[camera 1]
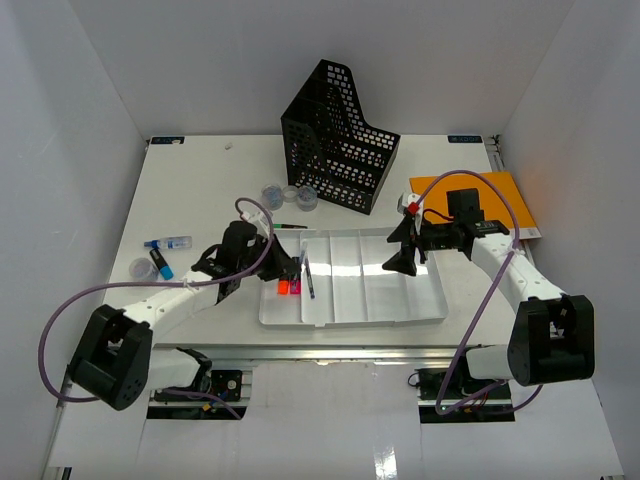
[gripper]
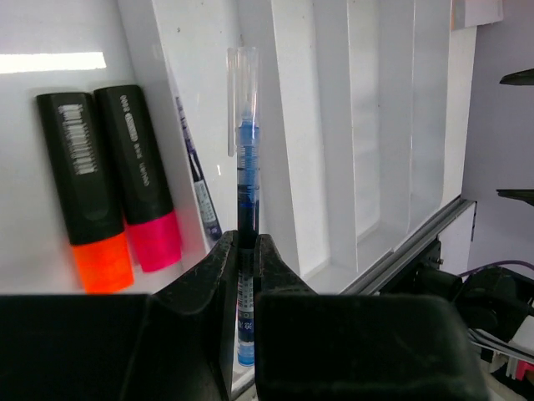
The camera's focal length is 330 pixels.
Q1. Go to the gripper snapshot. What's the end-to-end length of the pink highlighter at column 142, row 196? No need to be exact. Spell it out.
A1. One hundred three millimetres.

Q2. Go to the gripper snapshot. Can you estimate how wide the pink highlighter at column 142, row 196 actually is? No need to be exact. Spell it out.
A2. Twenty-five millimetres.

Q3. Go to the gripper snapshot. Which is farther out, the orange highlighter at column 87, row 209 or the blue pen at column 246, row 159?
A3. The orange highlighter.

